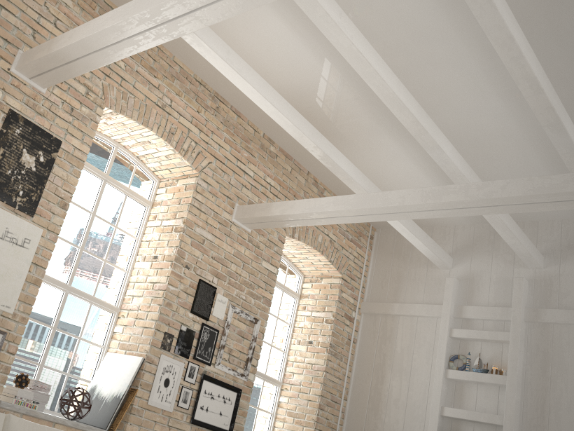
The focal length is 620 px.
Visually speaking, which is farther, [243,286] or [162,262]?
[243,286]

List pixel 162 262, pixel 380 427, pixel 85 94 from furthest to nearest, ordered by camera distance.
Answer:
pixel 380 427, pixel 162 262, pixel 85 94

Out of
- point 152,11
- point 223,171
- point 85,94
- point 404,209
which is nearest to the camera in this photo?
point 152,11

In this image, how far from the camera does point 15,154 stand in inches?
202

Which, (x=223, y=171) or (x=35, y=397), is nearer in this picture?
(x=35, y=397)

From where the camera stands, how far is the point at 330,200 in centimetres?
670

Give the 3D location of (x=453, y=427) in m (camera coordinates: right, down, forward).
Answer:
(2.03, 2.63, 8.27)

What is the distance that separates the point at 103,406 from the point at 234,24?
398 cm

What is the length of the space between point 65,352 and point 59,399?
467mm

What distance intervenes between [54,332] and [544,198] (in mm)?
4662

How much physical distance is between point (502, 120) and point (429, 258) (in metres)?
2.64

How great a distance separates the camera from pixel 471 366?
8.48 m

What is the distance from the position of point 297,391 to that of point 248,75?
4849 mm

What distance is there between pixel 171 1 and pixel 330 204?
10.5 ft

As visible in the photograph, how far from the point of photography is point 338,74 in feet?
21.7

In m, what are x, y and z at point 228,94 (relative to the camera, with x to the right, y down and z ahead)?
(-0.69, -1.43, 7.33)

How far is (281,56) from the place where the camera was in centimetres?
649

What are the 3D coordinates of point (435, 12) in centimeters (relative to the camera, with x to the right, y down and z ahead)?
(125, -173, 557)

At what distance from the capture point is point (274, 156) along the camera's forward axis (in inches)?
321

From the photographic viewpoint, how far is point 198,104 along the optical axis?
23.2 ft

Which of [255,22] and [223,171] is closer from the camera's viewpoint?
[255,22]

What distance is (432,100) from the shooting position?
676 centimetres

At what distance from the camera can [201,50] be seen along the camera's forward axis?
5.46 m
